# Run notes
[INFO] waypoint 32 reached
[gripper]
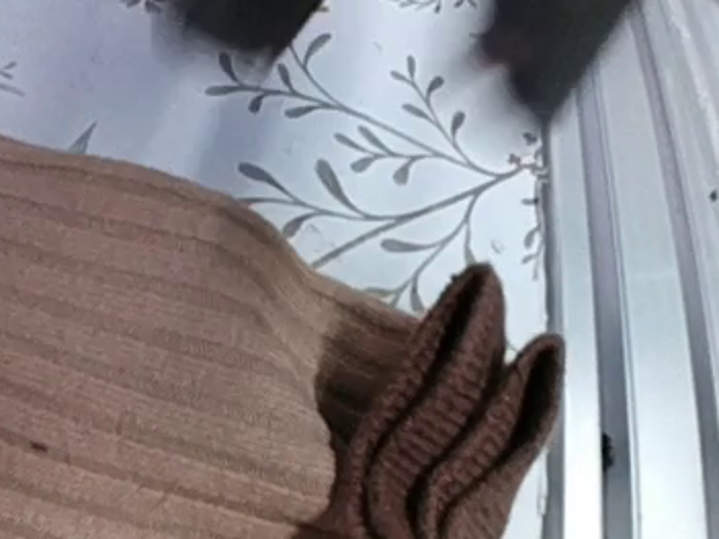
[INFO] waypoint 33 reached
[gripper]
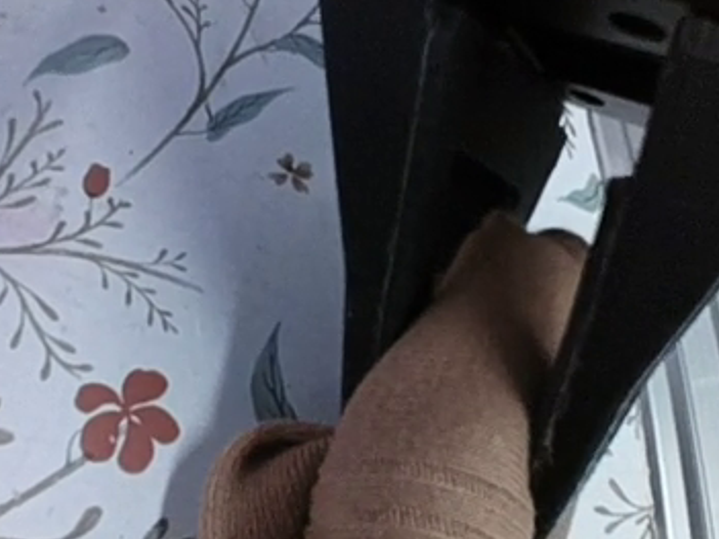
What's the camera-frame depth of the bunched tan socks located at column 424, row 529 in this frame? 77mm
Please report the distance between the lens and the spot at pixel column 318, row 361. 132mm
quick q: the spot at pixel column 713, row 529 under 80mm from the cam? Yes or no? no
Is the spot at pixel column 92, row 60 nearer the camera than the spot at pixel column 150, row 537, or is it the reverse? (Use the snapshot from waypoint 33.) the spot at pixel column 150, row 537
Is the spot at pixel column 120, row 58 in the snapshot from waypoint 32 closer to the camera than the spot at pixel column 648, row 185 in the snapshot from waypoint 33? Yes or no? no
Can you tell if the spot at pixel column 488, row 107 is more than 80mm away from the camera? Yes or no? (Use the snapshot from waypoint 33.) yes
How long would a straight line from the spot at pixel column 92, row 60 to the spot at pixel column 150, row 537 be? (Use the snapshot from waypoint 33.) 102mm
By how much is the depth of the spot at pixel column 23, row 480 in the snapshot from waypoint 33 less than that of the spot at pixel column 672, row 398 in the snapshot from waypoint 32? 48mm
